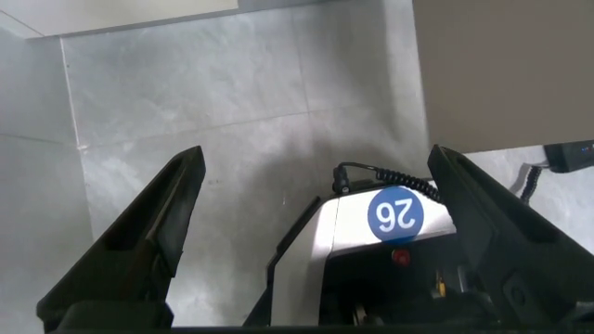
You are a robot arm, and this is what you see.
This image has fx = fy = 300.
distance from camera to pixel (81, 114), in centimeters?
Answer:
Close to 65.2 centimeters.
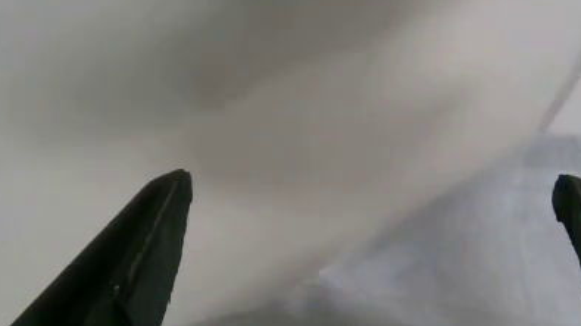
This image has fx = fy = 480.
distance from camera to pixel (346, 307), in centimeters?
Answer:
Close to 64.8 centimeters.
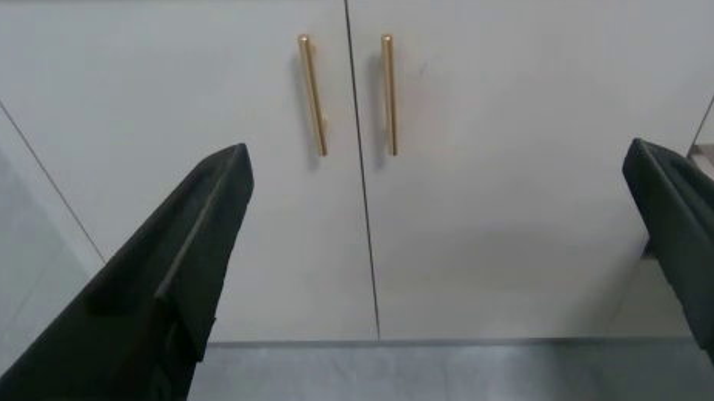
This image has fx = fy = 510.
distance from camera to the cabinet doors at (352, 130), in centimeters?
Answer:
Close to 48.7 centimeters.
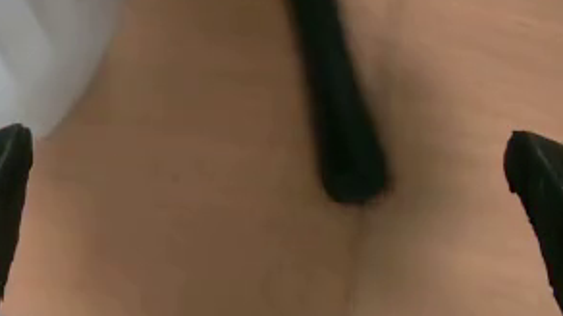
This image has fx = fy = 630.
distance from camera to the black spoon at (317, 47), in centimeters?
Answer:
Close to 19.3 centimeters.
